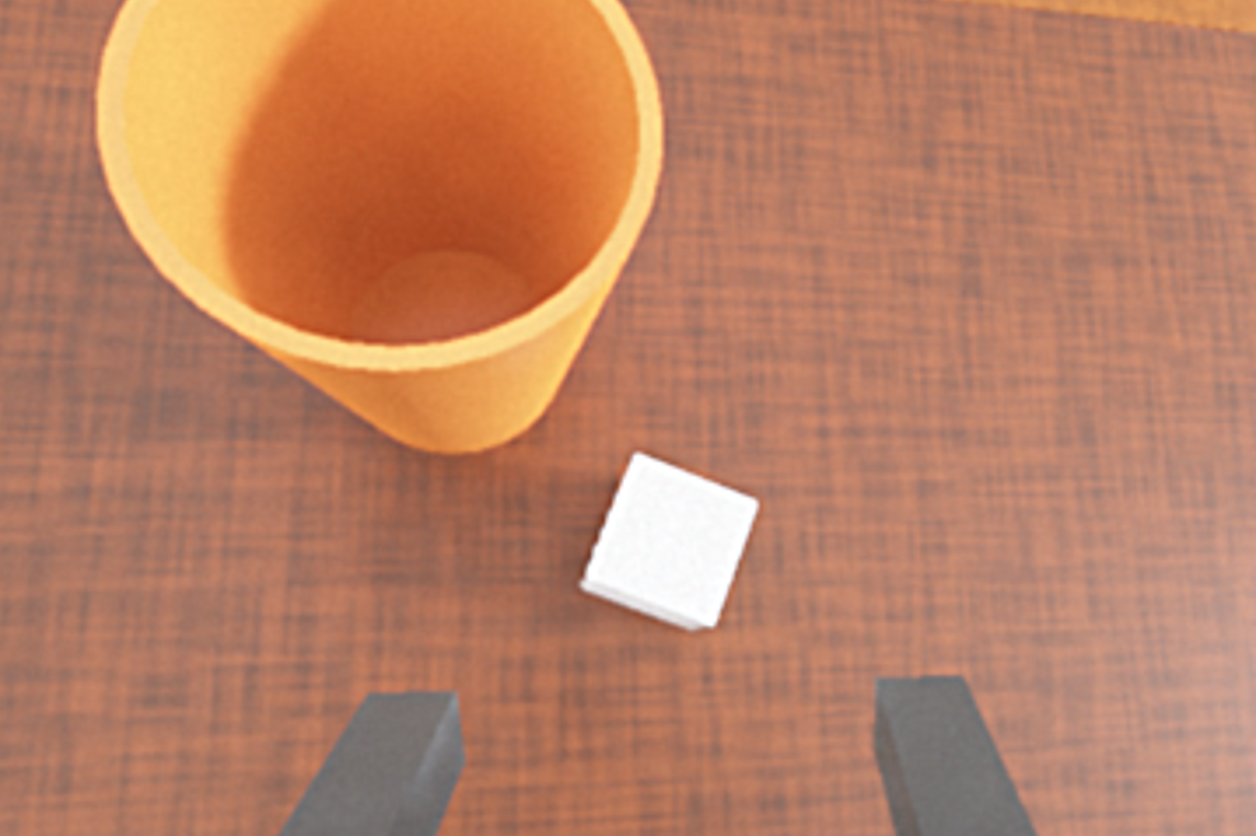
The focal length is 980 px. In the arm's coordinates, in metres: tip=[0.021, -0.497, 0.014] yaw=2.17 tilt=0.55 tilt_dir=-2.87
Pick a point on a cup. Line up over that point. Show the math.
Cup: at (386, 145)
Where the gripper would land: (625, 700)
Offset right in the image ≈ -0.049 m
Offset up in the image ≈ 0.107 m
Image right, in the arm's axes = (cos(yaw), sin(yaw)) = (cos(2.17), sin(2.17)) = (-0.564, 0.826)
Image up, in the arm's axes = (-sin(yaw), cos(yaw)) = (-0.826, -0.564)
Move = offset right · image right + offset up · image up = -0.049 · (-0.564, 0.826) + 0.107 · (-0.826, -0.564) = (-0.061, -0.101) m
Goal = tip + move = (0.021, -0.497) + (-0.061, -0.101) = (-0.040, -0.598) m
Length of the move = √((-0.061)² + (-0.101)²) = 0.118 m
Lined up already (within 0.02 m)? 0.118 ≥ 0.02, so no
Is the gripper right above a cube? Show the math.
Cube: at (669, 543)
Where the gripper would land: (625, 700)
Offset right in the image ≈ 0.008 m
Offset up in the image ≈ 0.032 m
Image right, in the arm's axes = (cos(yaw), sin(yaw)) = (cos(2.17), sin(2.17)) = (-0.564, 0.826)
Image up, in the arm's axes = (-sin(yaw), cos(yaw)) = (-0.826, -0.564)
Move = offset right · image right + offset up · image up = 0.008 · (-0.564, 0.826) + 0.032 · (-0.826, -0.564) = (-0.031, -0.011) m
Goal = tip + move = (0.021, -0.497) + (-0.031, -0.011) = (-0.010, -0.508) m
Length of the move = √((-0.031)² + (-0.011)²) = 0.033 m
Lined up (within 0.02 m)? 0.033 ≥ 0.02, so no
